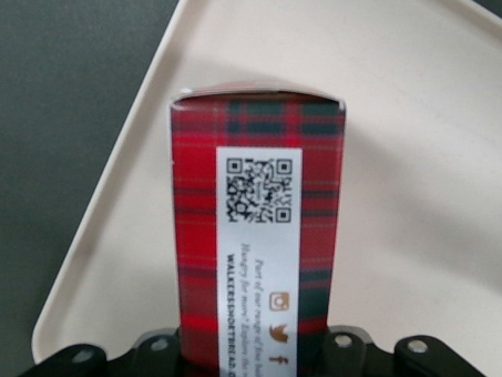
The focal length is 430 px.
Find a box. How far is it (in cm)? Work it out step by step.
Location: (257, 226)
Endpoints: (176, 253), (333, 253)
Span in the image = 333 − 176 = 157 px
Real span ≈ 3.9 cm
Depth = focal length × real span ÷ span in the image = 430 × 3.9 ÷ 157 = 10.7 cm
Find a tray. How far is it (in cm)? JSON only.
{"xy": [437, 181], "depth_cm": 21.9}
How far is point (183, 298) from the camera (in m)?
0.110
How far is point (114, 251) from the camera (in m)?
0.215
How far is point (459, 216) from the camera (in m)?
0.225
